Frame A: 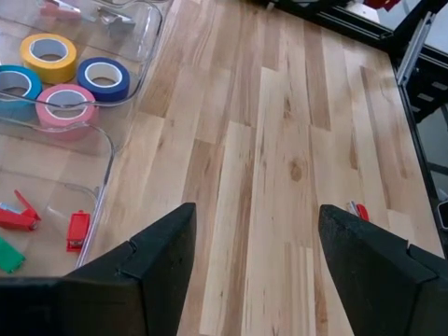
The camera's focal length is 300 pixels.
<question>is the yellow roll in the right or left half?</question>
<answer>left</answer>
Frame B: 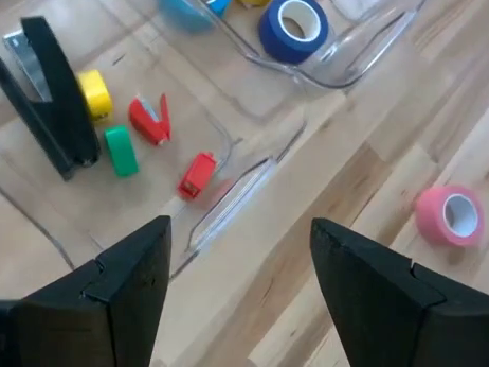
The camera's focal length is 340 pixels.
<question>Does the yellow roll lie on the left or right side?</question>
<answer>left</answer>
